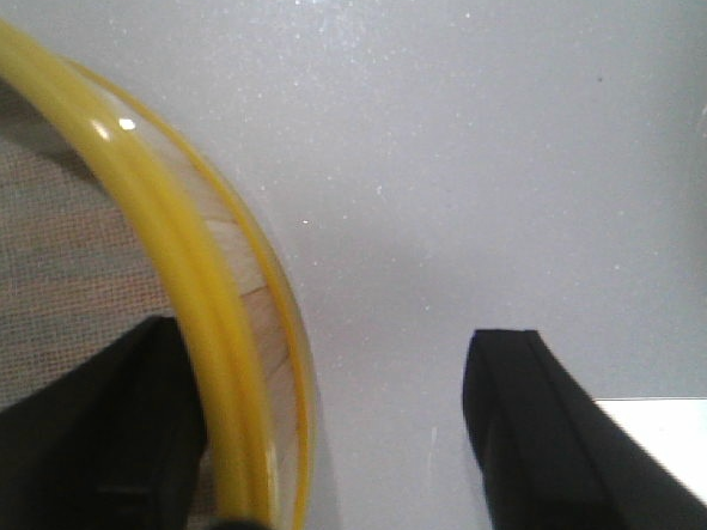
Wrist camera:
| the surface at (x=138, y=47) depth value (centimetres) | 16.2 |
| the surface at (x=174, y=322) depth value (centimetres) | 10.5 |
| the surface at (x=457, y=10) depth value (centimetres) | 15.7 |
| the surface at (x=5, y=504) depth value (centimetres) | 6.3 |
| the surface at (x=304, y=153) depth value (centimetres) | 16.0 |
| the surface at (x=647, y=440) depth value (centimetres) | 15.7 |
